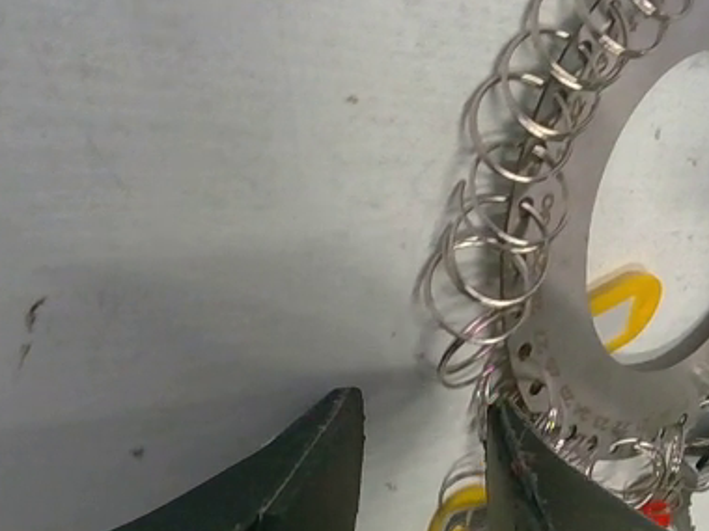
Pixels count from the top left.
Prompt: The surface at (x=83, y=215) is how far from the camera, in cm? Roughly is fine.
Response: The camera is 11 centimeters from the surface at (x=83, y=215).

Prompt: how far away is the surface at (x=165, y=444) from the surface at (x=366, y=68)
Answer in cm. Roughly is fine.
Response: Around 8 centimeters.

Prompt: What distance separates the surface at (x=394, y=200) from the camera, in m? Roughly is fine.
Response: Somewhere near 0.14 meters.

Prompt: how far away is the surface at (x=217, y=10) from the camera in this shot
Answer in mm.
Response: Somewhere near 116 millimeters.

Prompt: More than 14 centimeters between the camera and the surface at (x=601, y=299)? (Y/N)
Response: Y

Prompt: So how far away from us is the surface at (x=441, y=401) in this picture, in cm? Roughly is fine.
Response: It's about 16 centimeters away.

